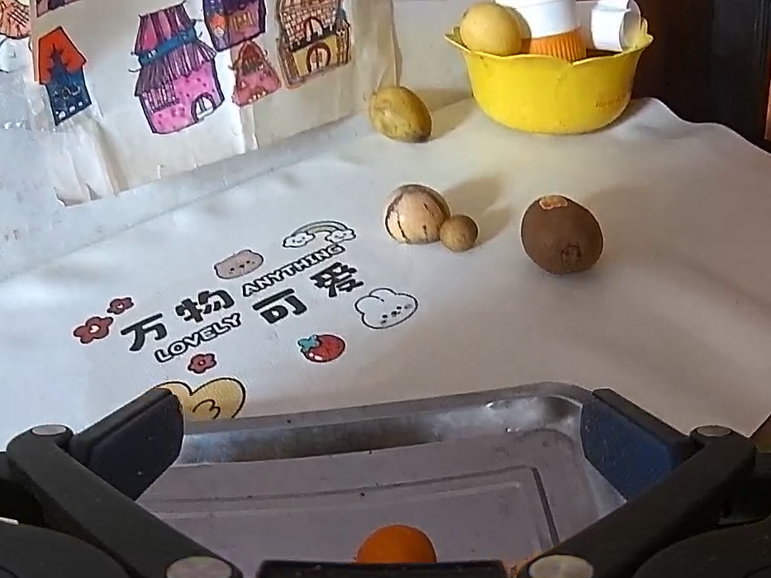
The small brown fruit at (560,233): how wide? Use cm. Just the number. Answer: 6
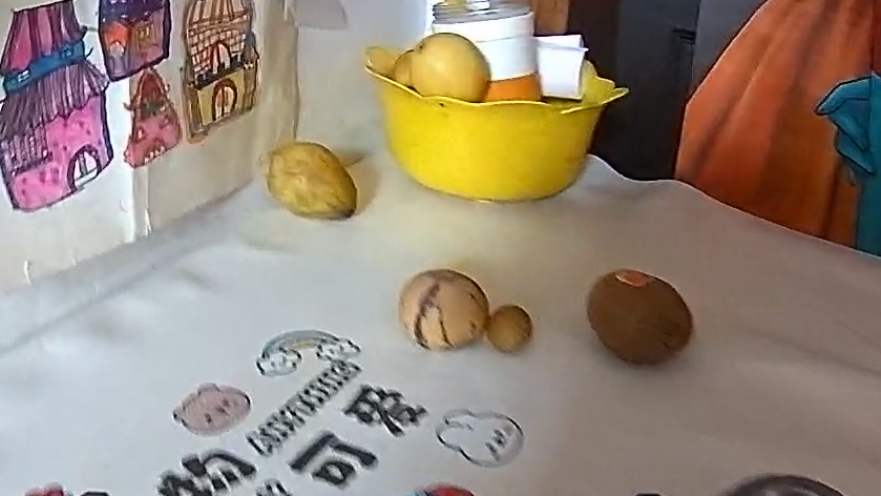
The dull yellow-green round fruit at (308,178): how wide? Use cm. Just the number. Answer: 7
